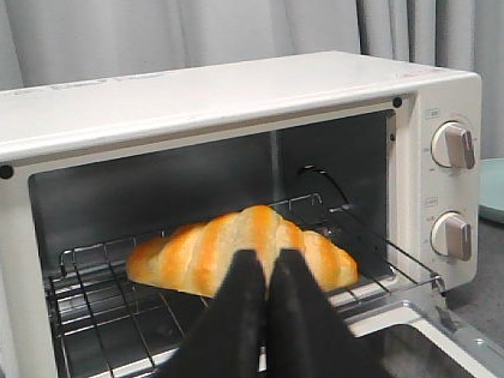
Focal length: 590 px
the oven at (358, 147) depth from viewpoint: 49.5 centimeters.
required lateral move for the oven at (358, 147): Right.
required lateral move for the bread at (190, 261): Left.
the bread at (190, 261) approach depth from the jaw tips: 25.1 centimeters.
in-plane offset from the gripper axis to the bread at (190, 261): Left by 4.9 centimeters, down by 15.9 centimeters.
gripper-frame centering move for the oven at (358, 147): Right by 8.2 centimeters, down by 12.0 centimeters.
